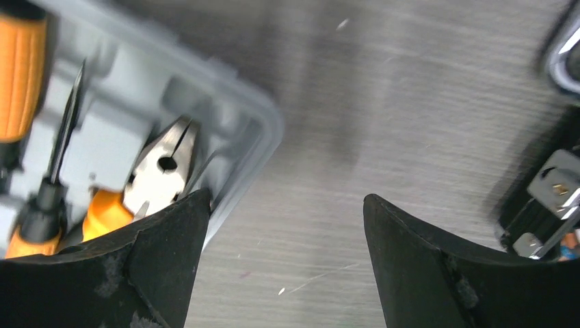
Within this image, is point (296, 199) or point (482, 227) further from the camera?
point (482, 227)

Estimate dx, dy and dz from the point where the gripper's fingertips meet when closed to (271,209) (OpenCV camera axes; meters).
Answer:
(-0.009, 0.011, 0.033)

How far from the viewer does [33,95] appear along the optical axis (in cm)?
11.9

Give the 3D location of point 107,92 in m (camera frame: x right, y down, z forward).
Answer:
(-0.077, -0.030, 0.123)

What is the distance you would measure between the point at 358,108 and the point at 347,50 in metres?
0.029

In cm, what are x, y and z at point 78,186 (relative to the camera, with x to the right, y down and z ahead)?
(-10.5, 1.1, 14.4)

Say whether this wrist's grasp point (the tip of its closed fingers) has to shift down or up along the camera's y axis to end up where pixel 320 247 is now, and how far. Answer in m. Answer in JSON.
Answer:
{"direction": "down", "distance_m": 0.040}

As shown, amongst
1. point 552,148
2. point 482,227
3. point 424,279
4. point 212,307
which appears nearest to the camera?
point 424,279

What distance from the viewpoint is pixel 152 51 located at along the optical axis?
0.116 m

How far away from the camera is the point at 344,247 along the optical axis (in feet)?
0.679

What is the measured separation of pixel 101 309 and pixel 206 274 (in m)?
0.158

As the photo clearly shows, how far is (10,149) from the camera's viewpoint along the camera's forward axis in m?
0.129

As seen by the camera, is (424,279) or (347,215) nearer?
(424,279)

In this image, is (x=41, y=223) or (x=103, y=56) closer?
(x=103, y=56)

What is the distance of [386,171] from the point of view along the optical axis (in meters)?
0.170

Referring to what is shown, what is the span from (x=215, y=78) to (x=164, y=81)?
0.086 ft

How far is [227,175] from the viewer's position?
0.147 m

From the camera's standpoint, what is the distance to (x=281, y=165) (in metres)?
0.164

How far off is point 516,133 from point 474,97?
0.126ft

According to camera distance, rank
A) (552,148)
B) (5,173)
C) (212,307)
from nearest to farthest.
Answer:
(5,173)
(552,148)
(212,307)

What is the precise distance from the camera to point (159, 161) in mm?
134

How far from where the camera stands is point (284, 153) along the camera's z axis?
0.523ft

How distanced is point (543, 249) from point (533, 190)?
0.103ft

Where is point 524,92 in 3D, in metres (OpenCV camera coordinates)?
(0.117, -0.036, 0.146)

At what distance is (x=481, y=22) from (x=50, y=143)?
19.5 centimetres

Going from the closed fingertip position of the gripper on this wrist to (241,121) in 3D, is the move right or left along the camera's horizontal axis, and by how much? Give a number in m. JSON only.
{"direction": "left", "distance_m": 0.020}

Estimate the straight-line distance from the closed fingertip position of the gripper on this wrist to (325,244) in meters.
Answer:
0.071
